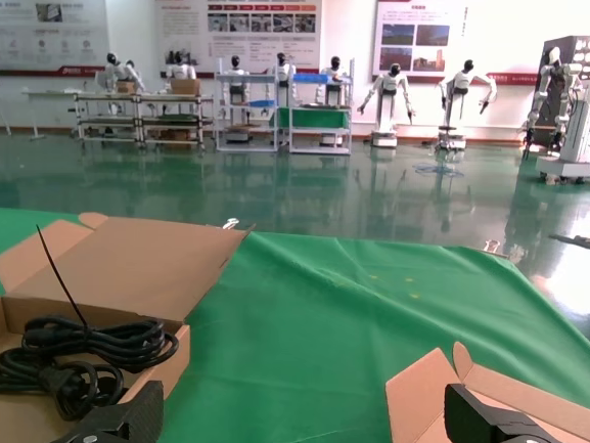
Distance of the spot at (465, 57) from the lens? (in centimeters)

479.8 cm

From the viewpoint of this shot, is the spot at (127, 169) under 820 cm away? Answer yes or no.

yes

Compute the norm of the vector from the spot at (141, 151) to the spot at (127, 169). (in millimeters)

878 mm

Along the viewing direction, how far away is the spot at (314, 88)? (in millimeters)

4798 mm

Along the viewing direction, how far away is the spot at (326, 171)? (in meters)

4.142 m

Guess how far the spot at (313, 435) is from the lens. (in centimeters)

35.6 cm

